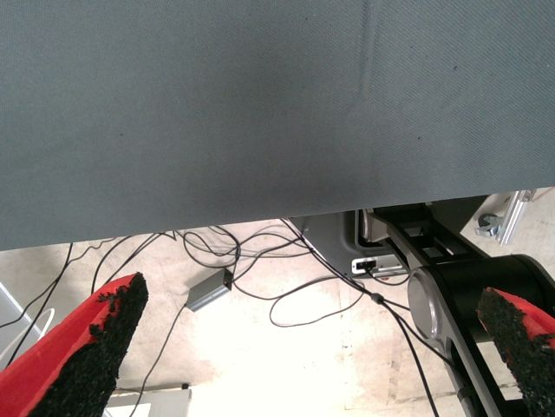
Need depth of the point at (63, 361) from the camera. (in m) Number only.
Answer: 0.061
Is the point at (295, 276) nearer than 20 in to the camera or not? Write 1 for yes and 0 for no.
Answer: 0
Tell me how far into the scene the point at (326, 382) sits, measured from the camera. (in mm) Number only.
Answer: 1919
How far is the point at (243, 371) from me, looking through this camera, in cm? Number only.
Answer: 180.5
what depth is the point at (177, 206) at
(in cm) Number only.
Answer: 19.8
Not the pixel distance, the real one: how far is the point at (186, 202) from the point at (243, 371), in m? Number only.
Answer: 1.830
